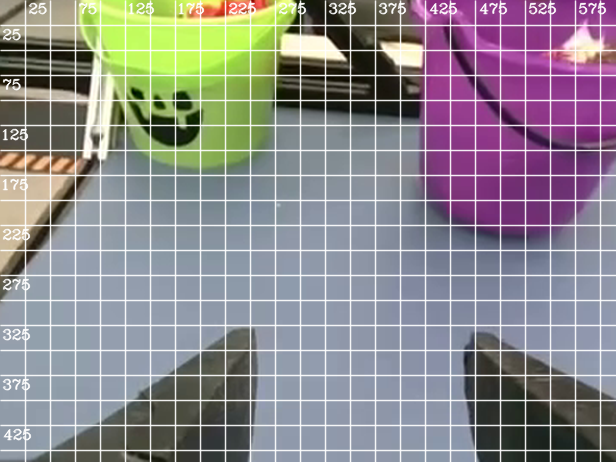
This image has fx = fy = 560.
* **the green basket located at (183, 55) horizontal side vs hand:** left
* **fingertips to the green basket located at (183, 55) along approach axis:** 0.271 m
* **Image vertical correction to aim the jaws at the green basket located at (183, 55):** up
